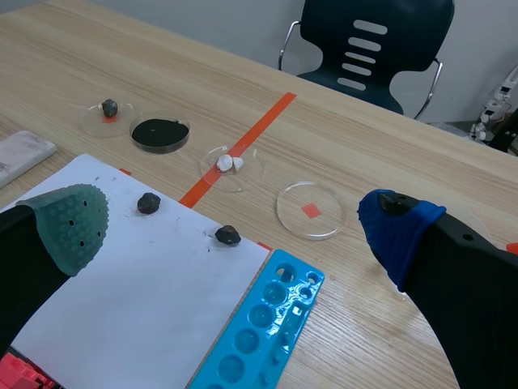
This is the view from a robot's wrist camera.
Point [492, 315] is 26 cm above the tabletop.
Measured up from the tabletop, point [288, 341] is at 6 cm.
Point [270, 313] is 7 cm above the tabletop.
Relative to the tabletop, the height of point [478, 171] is 0 cm.
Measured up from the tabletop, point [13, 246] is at 25 cm.
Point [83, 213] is 24 cm above the tabletop.
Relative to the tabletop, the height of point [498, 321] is 27 cm.
